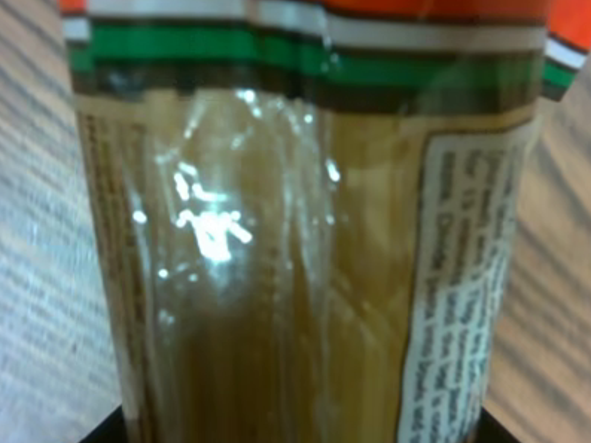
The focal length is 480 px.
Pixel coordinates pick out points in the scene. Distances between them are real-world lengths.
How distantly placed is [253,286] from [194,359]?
0.044 feet

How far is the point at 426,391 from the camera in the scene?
0.071 meters

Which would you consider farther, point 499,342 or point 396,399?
point 499,342

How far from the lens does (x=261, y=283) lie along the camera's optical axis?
0.226 feet

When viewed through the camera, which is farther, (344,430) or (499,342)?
(499,342)

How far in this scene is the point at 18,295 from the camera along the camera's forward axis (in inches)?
3.94

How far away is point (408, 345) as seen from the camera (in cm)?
7.0

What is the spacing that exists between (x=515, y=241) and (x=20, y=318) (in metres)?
0.104

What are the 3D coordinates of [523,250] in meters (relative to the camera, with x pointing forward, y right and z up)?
(0.098, 0.047, -0.006)

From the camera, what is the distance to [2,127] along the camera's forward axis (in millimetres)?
86

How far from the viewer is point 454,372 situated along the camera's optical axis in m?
0.073

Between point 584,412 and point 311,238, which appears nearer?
point 311,238

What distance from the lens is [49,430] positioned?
11.5 cm

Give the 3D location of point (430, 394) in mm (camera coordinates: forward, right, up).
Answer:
(71, 20, -25)

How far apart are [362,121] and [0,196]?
0.070 meters

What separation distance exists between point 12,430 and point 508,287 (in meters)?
0.116

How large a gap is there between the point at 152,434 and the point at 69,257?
0.046m

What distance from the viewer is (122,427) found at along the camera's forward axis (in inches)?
2.58

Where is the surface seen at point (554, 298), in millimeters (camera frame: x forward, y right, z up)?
(103, 56, -17)

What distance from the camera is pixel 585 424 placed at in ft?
0.388
